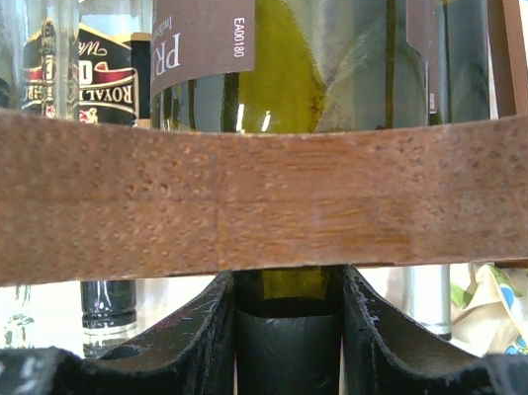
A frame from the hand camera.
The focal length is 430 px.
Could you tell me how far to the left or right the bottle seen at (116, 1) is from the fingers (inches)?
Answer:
left by 3.6
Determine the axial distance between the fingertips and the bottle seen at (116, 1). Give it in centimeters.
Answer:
14.2
